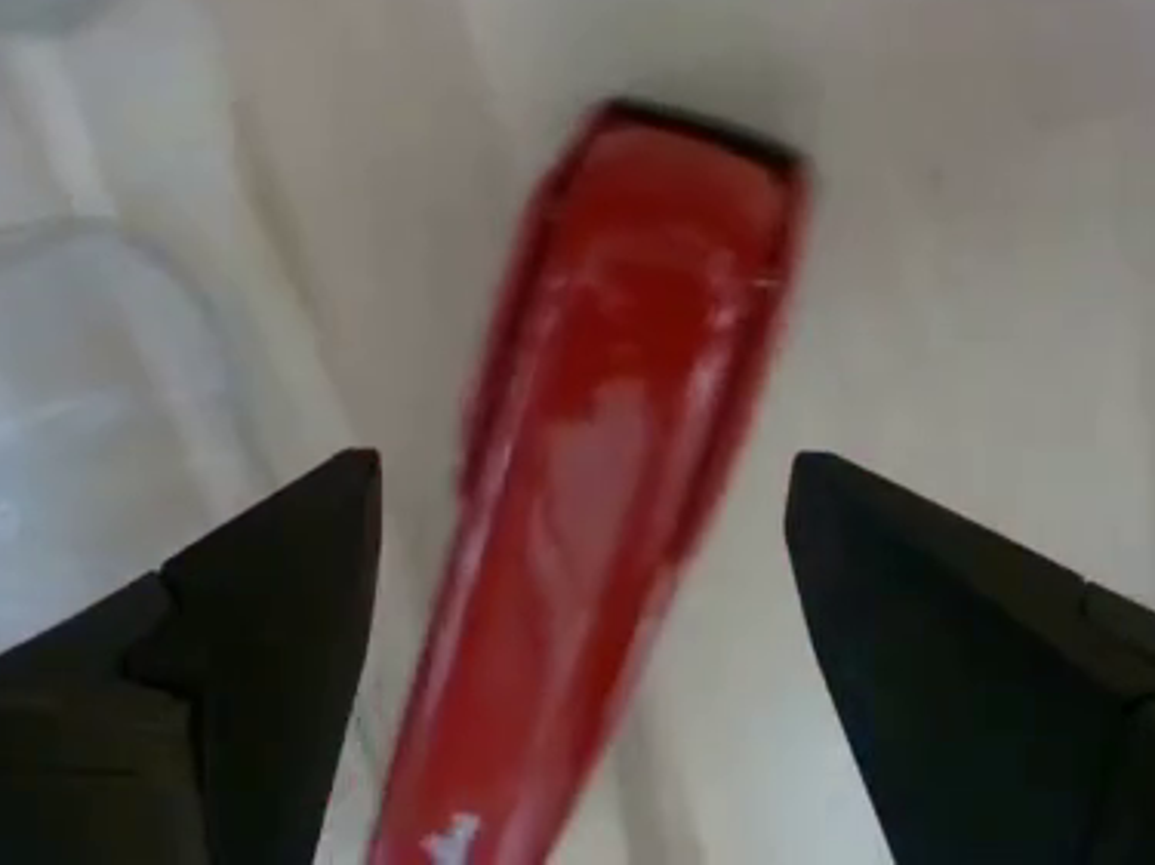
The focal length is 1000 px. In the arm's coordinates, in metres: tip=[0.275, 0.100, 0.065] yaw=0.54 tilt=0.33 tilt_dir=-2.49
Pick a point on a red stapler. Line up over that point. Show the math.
Red stapler: at (620, 435)
Spot straight below the gripper: (637, 378)
Offset right in the image: about -0.002 m
Offset up in the image: about -0.008 m
Image right, in the arm's axes = (cos(yaw), sin(yaw)) = (cos(0.54), sin(0.54)) = (0.858, 0.514)
Image up, in the arm's axes = (-sin(yaw), cos(yaw)) = (-0.514, 0.858)
Move = offset right * image right + offset up * image up = -0.002 * (0.858, 0.514) + (-0.008) * (-0.514, 0.858) = (0.002, -0.008) m
Target = tip + move = (0.275, 0.100) + (0.002, -0.008) = (0.277, 0.092) m
Distance to move = sqrt(0.002^2 + (-0.008)^2) = 0.008 m
Lined up before the move (within 0.02 m)? 0.008 < 0.02, so yes
